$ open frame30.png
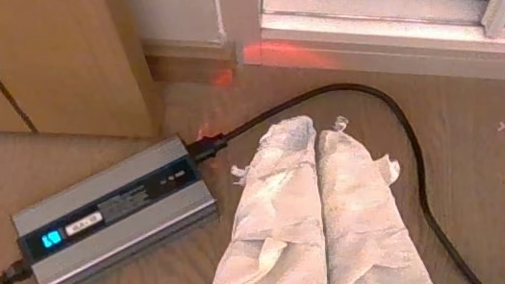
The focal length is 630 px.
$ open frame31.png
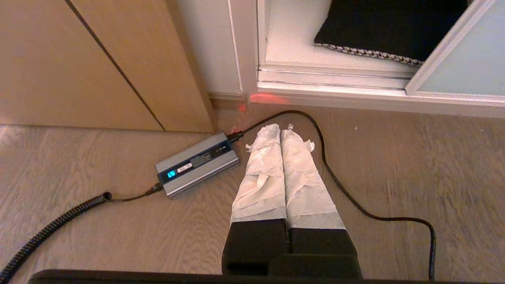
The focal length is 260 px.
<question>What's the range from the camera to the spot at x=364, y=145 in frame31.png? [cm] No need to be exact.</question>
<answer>approx. 80 centimetres</answer>
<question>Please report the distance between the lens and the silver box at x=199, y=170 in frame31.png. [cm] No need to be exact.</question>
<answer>approx. 73 centimetres</answer>
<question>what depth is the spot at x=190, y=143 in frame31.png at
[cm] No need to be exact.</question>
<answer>approx. 83 centimetres</answer>
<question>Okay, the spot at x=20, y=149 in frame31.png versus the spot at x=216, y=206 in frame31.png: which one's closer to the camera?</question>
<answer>the spot at x=216, y=206 in frame31.png</answer>
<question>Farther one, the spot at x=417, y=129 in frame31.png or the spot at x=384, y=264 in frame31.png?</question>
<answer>the spot at x=417, y=129 in frame31.png</answer>
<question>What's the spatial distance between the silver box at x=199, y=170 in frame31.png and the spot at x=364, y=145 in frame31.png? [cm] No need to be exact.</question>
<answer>approx. 51 centimetres</answer>
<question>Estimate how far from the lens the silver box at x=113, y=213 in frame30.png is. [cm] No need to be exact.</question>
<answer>approx. 74 centimetres</answer>
